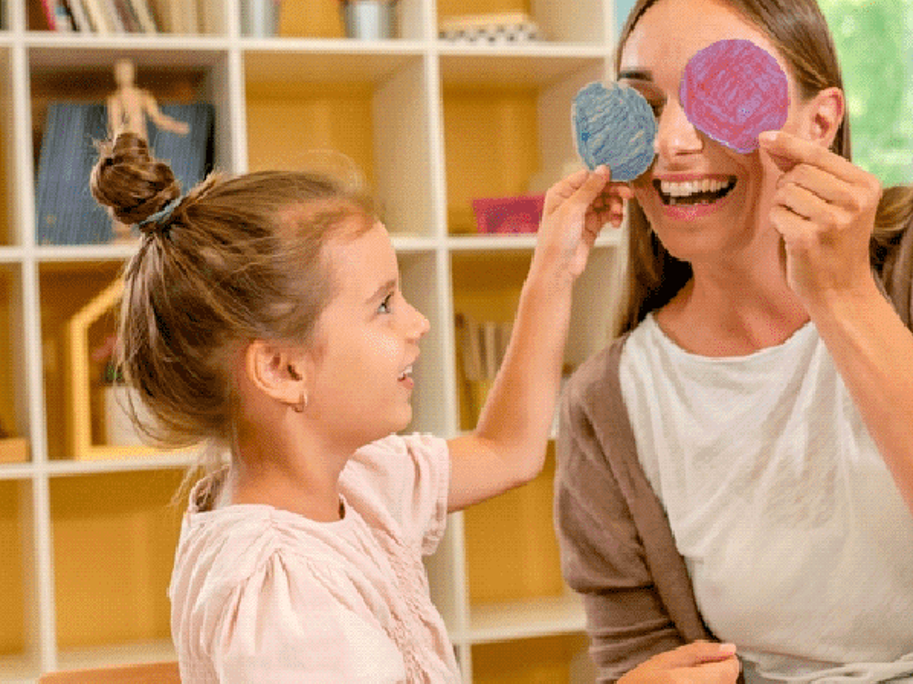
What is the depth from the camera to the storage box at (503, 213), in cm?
352.9
